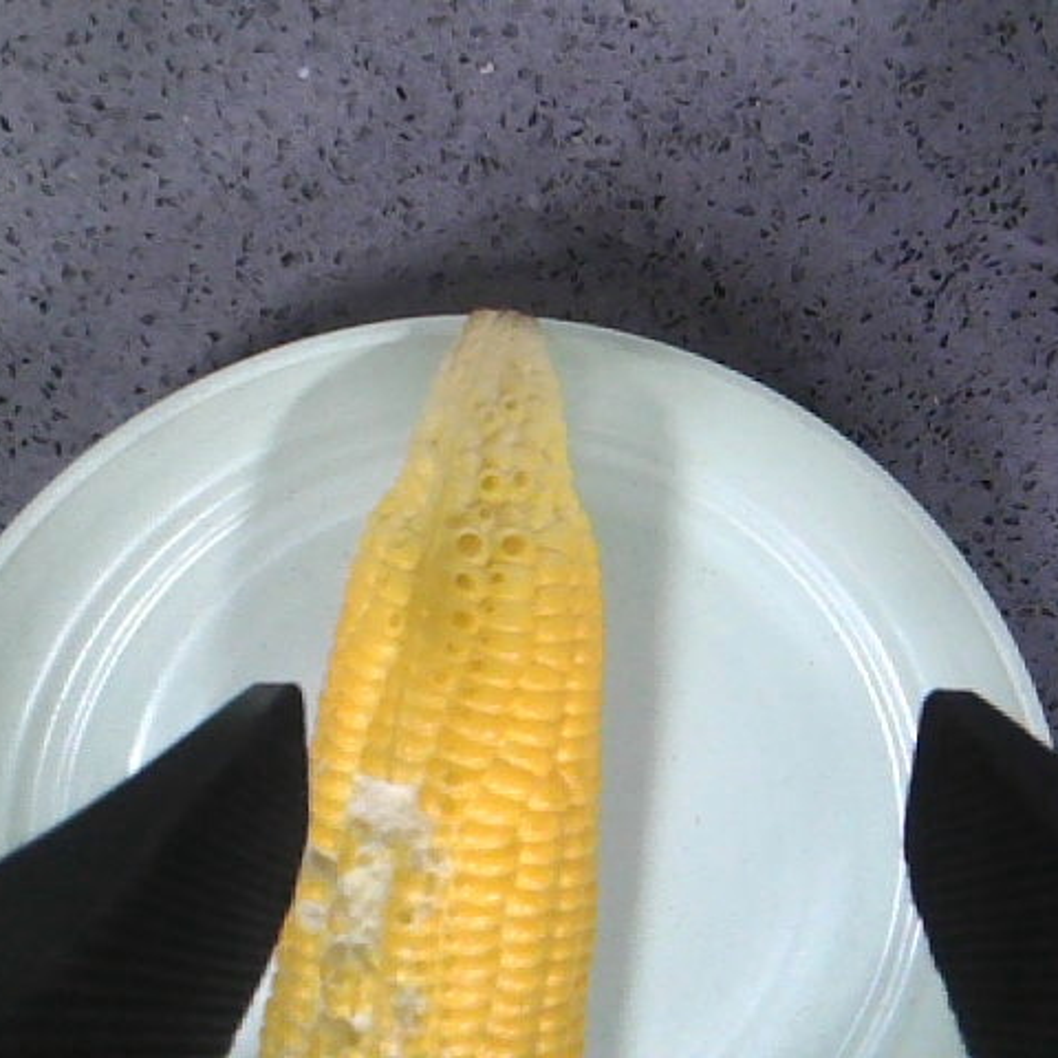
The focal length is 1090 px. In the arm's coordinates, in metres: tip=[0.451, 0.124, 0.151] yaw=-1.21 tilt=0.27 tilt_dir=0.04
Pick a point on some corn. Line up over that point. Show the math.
Corn: pixel (477, 664)
Spot straight below the gripper: (599, 686)
Gap right in the image: about -0.017 m
Gap up in the image: about 0.003 m
Image right, in the arm's axes = (cos(yaw), sin(yaw)) = (cos(-1.21), sin(-1.21)) = (0.353, -0.936)
Image up, in the arm's axes = (-sin(yaw), cos(yaw)) = (0.936, 0.353)
Move = gap right * image right + gap up * image up = -0.017 * (0.353, -0.936) + 0.003 * (0.936, 0.353) = (-0.003, 0.017) m
New position = tip + move = (0.451, 0.124) + (-0.003, 0.017) = (0.448, 0.141) m
Distance to move = sqrt((-0.003)^2 + 0.017^2) = 0.017 m
Lined up before the move (within 0.02 m)? 0.017 < 0.02, so yes
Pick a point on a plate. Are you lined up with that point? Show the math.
Plate: pixel (796, 664)
Spot straight below the gripper: (599, 686)
Gap right in the image: about 0.038 m
Gap up in the image: about -0.008 m, after correcting for the viewing angle (in raw pixels, the point is above the landing spot)
Image right, in the arm's axes = (cos(yaw), sin(yaw)) = (cos(-1.21), sin(-1.21)) = (0.353, -0.936)
Image up, in the arm's axes = (-sin(yaw), cos(yaw)) = (0.936, 0.353)
Move = gap right * image right + gap up * image up = 0.038 * (0.353, -0.936) + (-0.008) * (0.936, 0.353) = (0.006, -0.038) m
New position = tip + move = (0.451, 0.124) + (0.006, -0.038) = (0.457, 0.086) m
Distance to move = sqrt(0.006^2 + (-0.038)^2) = 0.038 m
Lined up (within 0.02 m)? 0.038 >= 0.02, so no
